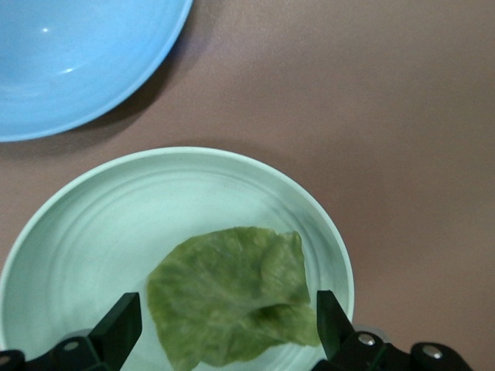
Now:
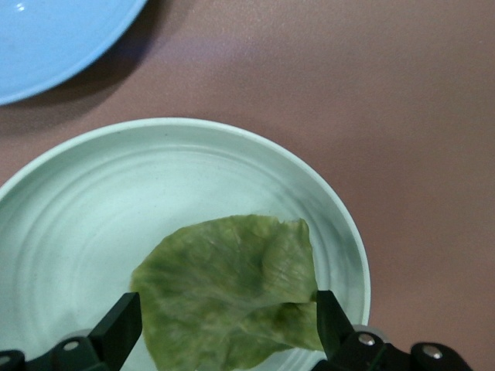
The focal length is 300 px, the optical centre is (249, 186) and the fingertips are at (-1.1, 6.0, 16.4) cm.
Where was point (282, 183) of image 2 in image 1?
[279, 199]
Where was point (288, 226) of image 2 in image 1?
[283, 238]
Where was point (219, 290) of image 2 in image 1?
[223, 292]
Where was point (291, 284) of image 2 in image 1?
[285, 288]
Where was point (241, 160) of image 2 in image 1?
[244, 180]
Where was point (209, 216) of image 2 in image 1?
[215, 226]
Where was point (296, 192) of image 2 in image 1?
[291, 207]
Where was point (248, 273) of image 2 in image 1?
[248, 278]
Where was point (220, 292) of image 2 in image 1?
[223, 293]
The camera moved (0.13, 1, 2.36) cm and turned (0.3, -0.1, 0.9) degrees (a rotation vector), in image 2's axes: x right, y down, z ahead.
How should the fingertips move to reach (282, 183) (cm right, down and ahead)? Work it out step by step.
In image 1: (279, 199)
Lens distortion: small
With the camera's turn undone = (279, 199) rotated by (-0.3, 0.1, -0.9) degrees = (280, 200)
Disparity in y = 200 - 183 = 17 px
Pixels from centre = 200 - 186 = 14 px
Depth = (focal length * move down - pixels from centre * move ahead) / disparity = (300 * 1 - 14 * 2.36) / 17 = (300 - 33.04) / 17 = 266.96 / 17 = 15.7 cm
Right of the camera = (x - centre x) * depth / focal length = (282 - 249) * 15.7 / 300 = 1.7 cm
Down from the camera = (y - centre y) * depth / focal length = (183 - 186) * 15.7 / 300 = -0.2 cm
From the fingertips = (right, down, depth) - fingertips = (1.7, -0.2, 15.7) - (-1.1, 6.0, 16.4) = (2.8, -6.2, -0.7) cm
Between the fingers? no
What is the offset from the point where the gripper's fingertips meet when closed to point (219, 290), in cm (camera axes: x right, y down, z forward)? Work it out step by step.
In image 1: (223, 292)
Lens distortion: small
With the camera's turn undone = (223, 292) rotated by (-0.3, 0.1, -0.9) degrees = (225, 294)
Disparity in x = 225 - 219 = 6 px, too small to triangulate
Depth by eye: about 15.2 cm
Right of the camera = (x - centre x) * depth / focal length = (219 - 249) * 15.2 / 300 = -1.5 cm
Down from the camera = (y - centre y) * depth / focal length = (290 - 186) * 15.2 / 300 = 5.3 cm
From the fingertips = (right, down, depth) - fingertips = (-1.5, 5.3, 15.2) - (-1.1, 6.0, 16.4) = (-0.4, -0.7, -1.2) cm
Between the fingers? yes
